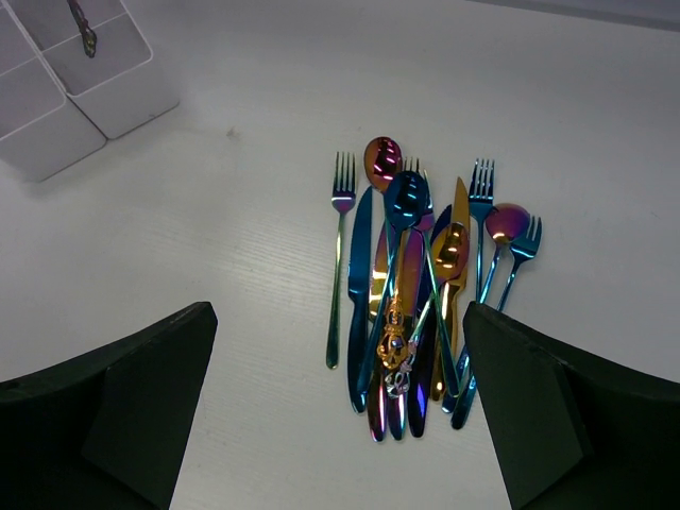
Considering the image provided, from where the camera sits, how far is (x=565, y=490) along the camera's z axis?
82 millimetres

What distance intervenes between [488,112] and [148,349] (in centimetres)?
43.9

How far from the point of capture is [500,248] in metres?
0.386

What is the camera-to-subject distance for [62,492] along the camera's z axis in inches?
2.82

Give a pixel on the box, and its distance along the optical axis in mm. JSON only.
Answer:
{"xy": [80, 90], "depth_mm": 445}

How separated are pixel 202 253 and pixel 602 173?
1.326 feet

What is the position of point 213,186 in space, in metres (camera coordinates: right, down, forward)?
(-0.130, -0.070, 0.440)

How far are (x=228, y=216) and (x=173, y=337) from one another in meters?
0.323

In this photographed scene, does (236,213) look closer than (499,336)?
No

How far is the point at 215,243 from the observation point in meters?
0.417

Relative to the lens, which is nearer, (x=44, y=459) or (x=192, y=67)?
(x=44, y=459)

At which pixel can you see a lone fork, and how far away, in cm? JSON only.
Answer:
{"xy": [338, 255], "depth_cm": 40.0}

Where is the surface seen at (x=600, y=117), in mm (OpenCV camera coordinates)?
(277, -142, 433)

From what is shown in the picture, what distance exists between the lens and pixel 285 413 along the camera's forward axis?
355mm

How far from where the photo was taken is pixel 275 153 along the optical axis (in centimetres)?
44.8

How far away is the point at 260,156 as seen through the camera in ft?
1.471

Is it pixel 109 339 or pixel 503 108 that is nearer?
pixel 109 339

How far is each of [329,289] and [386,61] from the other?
27.8 centimetres

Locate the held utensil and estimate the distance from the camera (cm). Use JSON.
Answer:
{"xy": [83, 28], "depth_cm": 42.9}

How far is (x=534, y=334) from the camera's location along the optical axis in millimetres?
107
